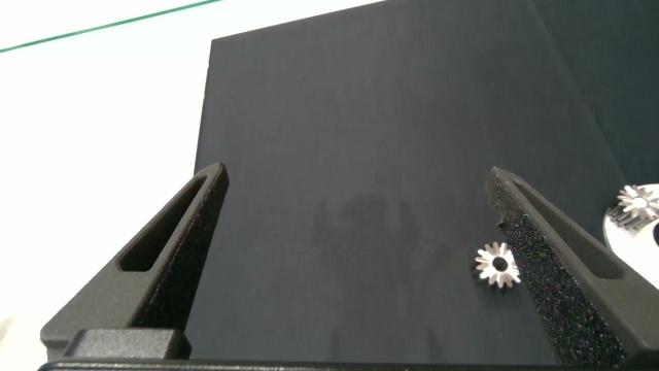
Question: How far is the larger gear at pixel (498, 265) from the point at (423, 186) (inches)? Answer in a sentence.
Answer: Between the larger gear at pixel (498, 265) and the point at (423, 186), the distance is 5.4 inches.

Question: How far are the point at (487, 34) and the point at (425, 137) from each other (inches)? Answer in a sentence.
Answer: The segment joining the point at (487, 34) and the point at (425, 137) has a length of 9.4 inches.

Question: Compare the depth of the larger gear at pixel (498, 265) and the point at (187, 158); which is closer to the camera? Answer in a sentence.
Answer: Of the point at (187, 158) and the larger gear at pixel (498, 265), the one nearer the lens is the larger gear at pixel (498, 265).

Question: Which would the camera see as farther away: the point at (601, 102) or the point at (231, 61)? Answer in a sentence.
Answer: Of the point at (601, 102) and the point at (231, 61), the one farther from the camera is the point at (231, 61).

